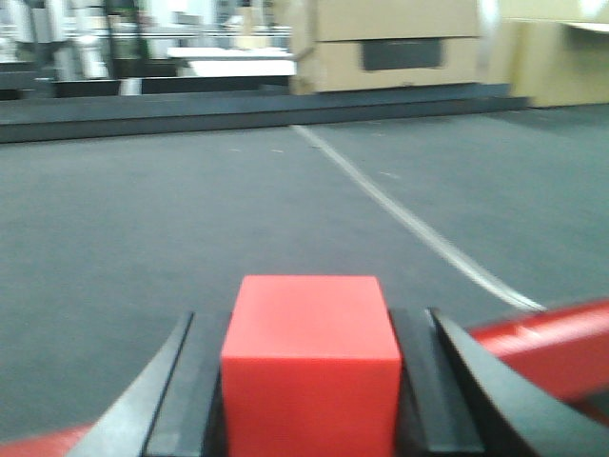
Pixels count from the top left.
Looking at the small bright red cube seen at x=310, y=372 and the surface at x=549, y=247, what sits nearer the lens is the small bright red cube seen at x=310, y=372.
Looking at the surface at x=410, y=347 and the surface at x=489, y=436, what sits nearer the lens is the surface at x=489, y=436.
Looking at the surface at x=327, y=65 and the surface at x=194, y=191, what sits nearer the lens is the surface at x=194, y=191.
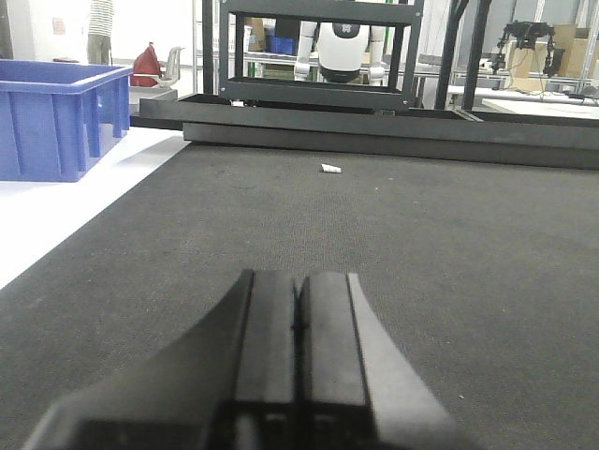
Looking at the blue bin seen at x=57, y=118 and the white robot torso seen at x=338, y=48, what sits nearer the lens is the blue bin.
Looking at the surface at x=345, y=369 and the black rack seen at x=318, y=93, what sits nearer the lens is the surface at x=345, y=369.
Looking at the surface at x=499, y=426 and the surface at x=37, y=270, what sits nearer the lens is the surface at x=499, y=426.
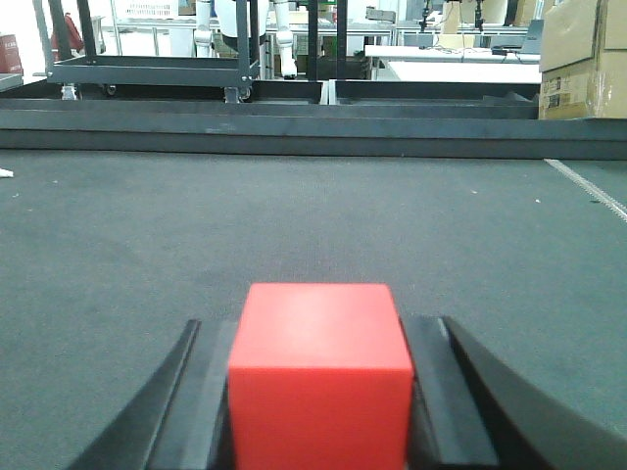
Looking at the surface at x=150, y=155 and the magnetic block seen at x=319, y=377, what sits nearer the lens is the magnetic block seen at x=319, y=377.
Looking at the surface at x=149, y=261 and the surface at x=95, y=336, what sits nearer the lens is the surface at x=95, y=336.
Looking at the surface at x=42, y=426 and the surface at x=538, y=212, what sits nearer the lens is the surface at x=42, y=426.
